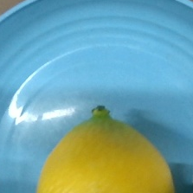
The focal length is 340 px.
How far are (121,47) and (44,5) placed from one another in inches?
1.95

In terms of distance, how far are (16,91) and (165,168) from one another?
10.3 centimetres

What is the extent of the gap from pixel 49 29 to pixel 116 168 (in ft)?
0.319

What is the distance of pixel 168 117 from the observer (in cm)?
17.4

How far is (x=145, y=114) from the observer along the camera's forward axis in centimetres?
17.8

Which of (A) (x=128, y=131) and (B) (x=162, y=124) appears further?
(B) (x=162, y=124)

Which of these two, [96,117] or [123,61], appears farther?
[123,61]

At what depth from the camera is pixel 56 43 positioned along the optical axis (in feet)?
0.635

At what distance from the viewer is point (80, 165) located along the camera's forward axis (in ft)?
0.434

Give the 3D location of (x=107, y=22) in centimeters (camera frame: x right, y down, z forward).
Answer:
(0.6, -4.0, 18.1)

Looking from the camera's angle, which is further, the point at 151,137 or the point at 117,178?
the point at 151,137

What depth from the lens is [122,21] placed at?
0.177 m

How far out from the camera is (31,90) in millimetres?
200

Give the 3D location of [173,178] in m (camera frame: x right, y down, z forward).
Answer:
(0.039, 0.041, 0.173)

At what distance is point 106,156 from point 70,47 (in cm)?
8.0

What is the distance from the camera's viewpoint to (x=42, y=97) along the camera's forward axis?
198 mm

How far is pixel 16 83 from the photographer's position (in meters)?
0.202
